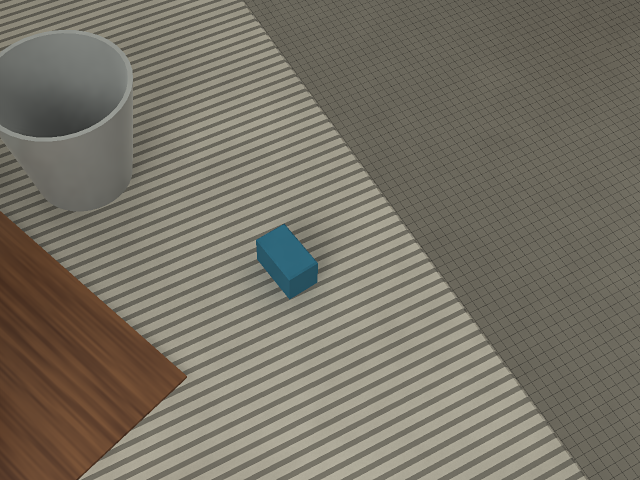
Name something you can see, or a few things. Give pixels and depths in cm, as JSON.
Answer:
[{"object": "cup", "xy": [66, 102], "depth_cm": 58.8}]

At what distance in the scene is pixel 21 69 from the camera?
554 mm

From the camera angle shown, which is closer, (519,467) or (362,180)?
(519,467)

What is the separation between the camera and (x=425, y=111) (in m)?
1.81

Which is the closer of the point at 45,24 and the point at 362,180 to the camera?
the point at 362,180

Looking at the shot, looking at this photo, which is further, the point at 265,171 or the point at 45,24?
the point at 45,24

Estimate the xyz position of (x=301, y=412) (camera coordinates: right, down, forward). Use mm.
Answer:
(-11, 99, 506)

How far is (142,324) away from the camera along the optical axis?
535 mm

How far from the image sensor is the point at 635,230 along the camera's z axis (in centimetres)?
165.6

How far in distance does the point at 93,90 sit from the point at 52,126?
0.04 metres

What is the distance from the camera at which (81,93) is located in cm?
58.4

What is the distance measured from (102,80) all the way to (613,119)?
1454mm

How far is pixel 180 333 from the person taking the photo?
532 millimetres

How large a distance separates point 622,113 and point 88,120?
1461mm

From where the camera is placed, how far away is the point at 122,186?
584 mm

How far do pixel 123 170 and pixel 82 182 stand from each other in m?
0.03

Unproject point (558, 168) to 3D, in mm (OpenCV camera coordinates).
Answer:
(471, -141, 1736)

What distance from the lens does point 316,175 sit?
0.60 meters
